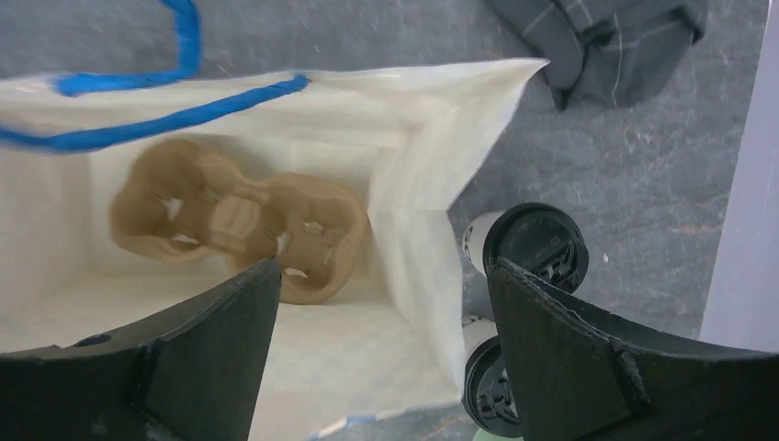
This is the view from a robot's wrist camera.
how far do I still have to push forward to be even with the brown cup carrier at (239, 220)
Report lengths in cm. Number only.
14.5

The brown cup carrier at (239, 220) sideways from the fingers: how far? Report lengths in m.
left: 0.132

